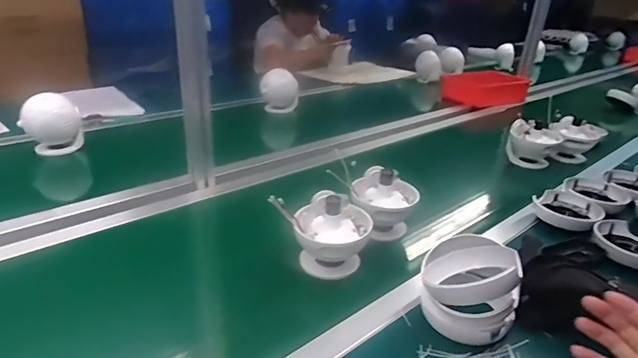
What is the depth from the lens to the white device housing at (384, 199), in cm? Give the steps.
Opposite edges: (382, 166), (382, 241)
Real span across the line of sight ≈ 13.3 cm
Span in the image = 241 - 166 = 75 px
Focal length ≈ 430 px
Distance = focal length · real span / span in the image = 430 · 13.3 / 75 = 76.3 cm
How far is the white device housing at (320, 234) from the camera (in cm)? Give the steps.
Opposite edges: (268, 198), (357, 269)
Real span across the line of sight ≈ 17.4 cm
Span in the image = √((357 - 268)² + (269 - 198)²) = 114 px
Distance = focal length · real span / span in the image = 430 · 17.4 / 114 = 65.6 cm
